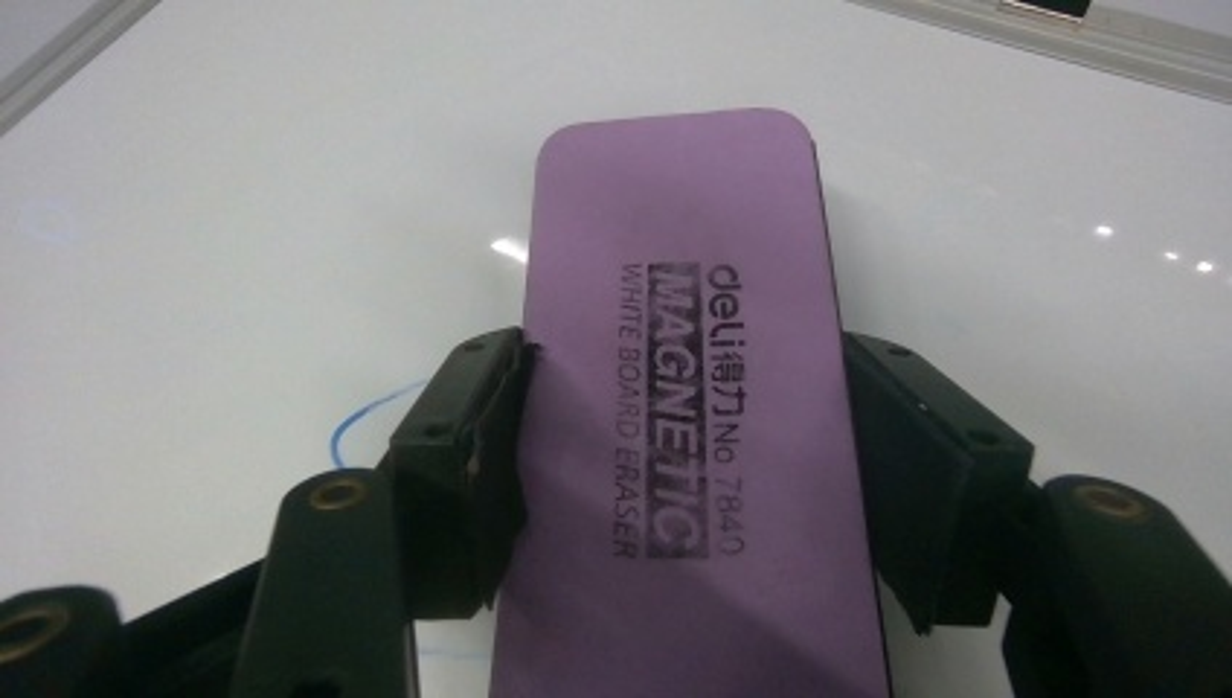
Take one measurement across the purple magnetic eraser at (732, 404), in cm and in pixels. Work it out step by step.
True size ≈ 4.2 cm
Opposite edges: (527, 404), (847, 404)
Apparent size = 847 - 527 = 320 px
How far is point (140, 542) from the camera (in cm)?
12.7
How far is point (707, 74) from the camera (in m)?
0.157
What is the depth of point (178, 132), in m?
0.174
